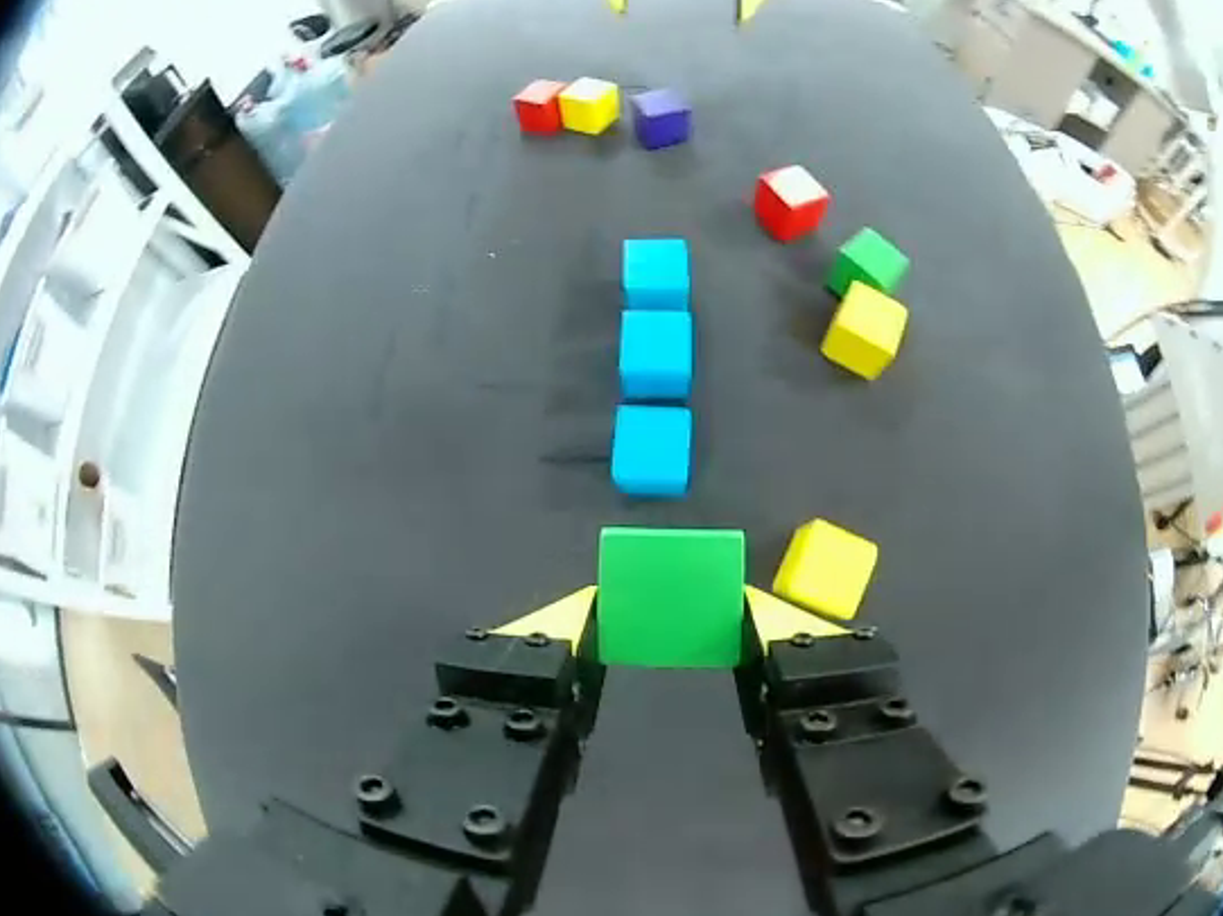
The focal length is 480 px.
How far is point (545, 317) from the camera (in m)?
0.244
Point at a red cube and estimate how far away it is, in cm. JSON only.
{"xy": [790, 200], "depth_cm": 24.0}
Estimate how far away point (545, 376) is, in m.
0.233
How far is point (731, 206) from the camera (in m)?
0.275
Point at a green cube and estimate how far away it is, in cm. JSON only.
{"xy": [670, 584], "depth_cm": 9.3}
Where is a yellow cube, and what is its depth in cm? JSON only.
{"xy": [864, 333], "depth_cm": 21.1}
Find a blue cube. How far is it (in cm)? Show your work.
Location: (654, 435)
Opposite edges: (614, 450), (689, 453)
Size in the image = sqrt((689 - 614)^2 + (453 - 450)^2) = 75 px
True size ≈ 3.0 cm
Distance from the camera = focal length * true size / size in the image = 480 * 3.0 / 75 = 19.2 cm
